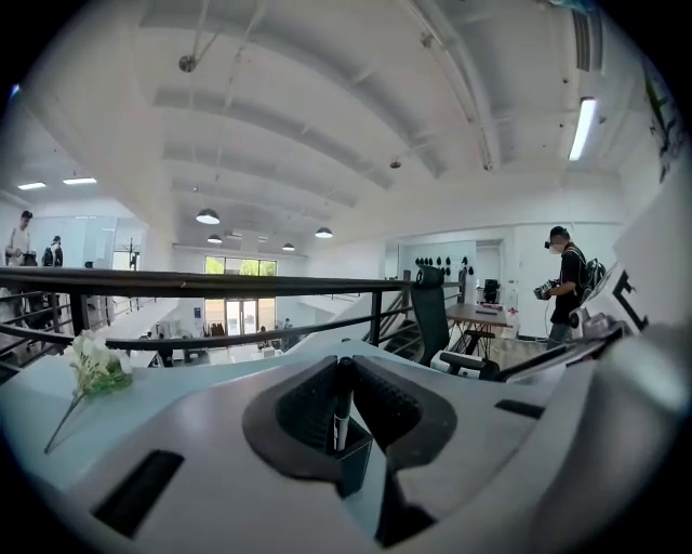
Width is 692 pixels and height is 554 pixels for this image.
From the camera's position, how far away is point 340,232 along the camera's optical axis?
20.804 feet

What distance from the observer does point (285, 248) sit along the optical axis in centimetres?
667.9

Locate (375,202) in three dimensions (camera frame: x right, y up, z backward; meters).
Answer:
(1.001, 2.481, -5.136)

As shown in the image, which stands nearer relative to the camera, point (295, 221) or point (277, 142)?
point (277, 142)

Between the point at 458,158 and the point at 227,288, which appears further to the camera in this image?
the point at 458,158

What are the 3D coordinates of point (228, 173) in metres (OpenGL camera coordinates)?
(-3.089, 2.737, -3.347)

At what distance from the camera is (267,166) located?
3.555 metres

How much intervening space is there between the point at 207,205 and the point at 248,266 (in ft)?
9.302

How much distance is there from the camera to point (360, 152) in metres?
3.272

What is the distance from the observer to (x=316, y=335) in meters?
2.493

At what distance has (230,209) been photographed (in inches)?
188.97

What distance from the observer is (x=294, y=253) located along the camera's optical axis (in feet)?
23.533

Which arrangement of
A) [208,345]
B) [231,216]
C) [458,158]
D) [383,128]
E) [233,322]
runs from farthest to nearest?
[233,322]
[231,216]
[458,158]
[383,128]
[208,345]

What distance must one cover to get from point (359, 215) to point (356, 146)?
104.43 inches

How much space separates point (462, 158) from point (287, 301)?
8237 millimetres

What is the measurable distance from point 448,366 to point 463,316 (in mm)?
724

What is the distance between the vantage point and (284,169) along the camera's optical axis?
375.8 centimetres
